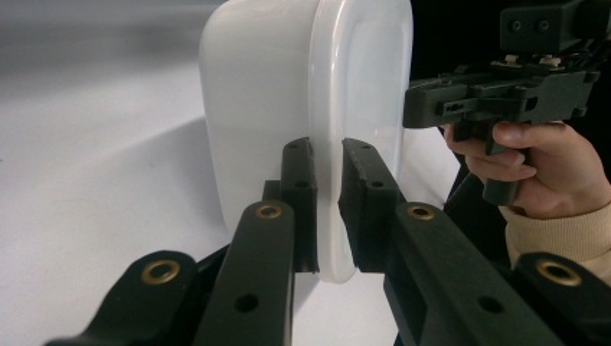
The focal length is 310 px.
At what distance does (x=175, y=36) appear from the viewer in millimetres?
202

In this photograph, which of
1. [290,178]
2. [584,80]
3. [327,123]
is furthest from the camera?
[584,80]

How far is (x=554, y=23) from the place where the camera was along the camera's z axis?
0.199 meters

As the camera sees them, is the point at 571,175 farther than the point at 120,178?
Yes

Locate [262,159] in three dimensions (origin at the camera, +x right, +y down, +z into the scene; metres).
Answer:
(-0.020, -0.007, 0.147)

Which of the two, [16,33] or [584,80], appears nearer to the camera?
[16,33]

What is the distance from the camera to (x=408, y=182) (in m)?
0.353

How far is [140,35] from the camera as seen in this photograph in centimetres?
18.5

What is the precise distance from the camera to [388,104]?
18.9cm

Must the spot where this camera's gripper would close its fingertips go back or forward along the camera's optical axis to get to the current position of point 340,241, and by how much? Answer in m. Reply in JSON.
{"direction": "forward", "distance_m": 0.032}

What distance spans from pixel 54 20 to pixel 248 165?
0.121 meters

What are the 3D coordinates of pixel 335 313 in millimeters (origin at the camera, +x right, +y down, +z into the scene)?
(20, 94, 209)

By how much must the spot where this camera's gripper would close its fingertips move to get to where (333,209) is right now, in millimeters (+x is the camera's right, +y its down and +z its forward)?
(7, 19, 19)

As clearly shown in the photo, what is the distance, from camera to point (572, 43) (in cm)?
20.1

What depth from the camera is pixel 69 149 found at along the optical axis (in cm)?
14.0

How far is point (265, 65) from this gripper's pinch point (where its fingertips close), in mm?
47

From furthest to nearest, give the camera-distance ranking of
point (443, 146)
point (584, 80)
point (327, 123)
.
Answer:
point (443, 146) > point (584, 80) > point (327, 123)

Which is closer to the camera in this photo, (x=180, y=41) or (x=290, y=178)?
(x=290, y=178)

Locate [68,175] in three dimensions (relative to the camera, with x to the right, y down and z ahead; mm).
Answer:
(-104, 1, 135)

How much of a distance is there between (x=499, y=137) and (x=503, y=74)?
0.055m

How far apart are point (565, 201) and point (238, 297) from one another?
0.932 ft

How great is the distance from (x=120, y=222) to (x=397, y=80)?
0.165m

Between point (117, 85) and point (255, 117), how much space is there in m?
0.085

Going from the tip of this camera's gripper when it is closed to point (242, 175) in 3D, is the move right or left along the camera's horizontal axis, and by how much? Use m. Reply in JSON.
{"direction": "left", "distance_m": 0.037}

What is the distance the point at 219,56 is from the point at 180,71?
0.238ft

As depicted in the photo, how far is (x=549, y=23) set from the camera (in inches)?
7.94

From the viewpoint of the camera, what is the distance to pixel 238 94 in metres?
0.139
